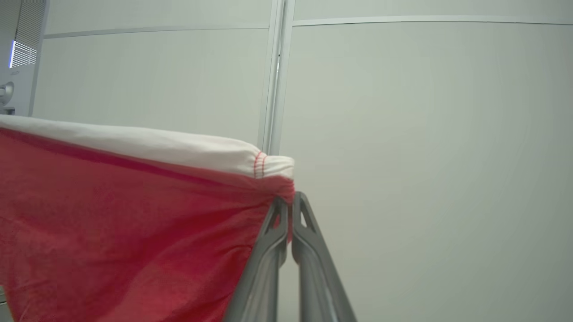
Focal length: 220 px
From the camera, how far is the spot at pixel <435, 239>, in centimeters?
approximately 58.5 cm
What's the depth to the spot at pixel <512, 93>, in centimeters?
approximately 55.7 cm
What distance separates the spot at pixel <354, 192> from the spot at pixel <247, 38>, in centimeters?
approximately 59.9 cm
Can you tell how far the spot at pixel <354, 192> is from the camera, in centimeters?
approximately 62.9 cm
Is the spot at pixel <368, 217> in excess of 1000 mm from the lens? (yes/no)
no
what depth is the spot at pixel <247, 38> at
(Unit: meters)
approximately 0.716 m
